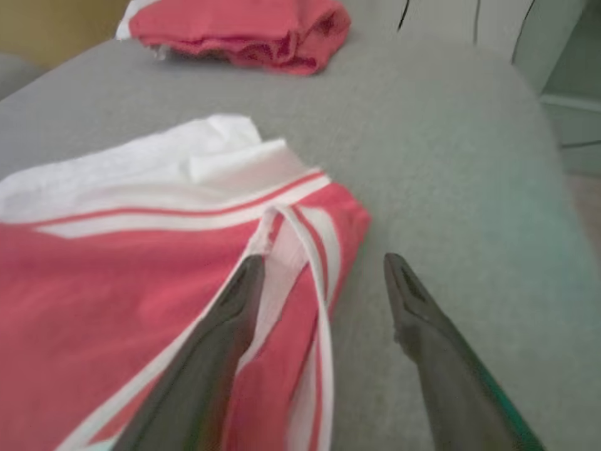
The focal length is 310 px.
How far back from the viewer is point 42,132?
0.726ft

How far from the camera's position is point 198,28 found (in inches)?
9.72

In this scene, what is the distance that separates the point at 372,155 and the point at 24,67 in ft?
1.888

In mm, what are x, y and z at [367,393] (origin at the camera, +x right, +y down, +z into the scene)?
(23, 58, 101)

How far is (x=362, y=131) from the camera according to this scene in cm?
21.0

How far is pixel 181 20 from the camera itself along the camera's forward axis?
0.249 metres

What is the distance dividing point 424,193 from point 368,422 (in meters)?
0.118

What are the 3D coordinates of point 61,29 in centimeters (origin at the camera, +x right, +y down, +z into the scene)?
(-33.5, -27.5, 44.1)

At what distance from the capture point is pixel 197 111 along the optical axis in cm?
23.3

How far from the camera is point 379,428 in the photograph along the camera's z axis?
9.5 centimetres

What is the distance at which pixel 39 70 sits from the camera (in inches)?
18.87

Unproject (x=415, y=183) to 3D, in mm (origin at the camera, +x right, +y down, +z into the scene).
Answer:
(66, -24, 172)

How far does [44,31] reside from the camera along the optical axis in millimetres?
439

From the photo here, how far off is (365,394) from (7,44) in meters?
0.664

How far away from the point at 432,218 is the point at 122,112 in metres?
0.229

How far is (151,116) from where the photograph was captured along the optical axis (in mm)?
228
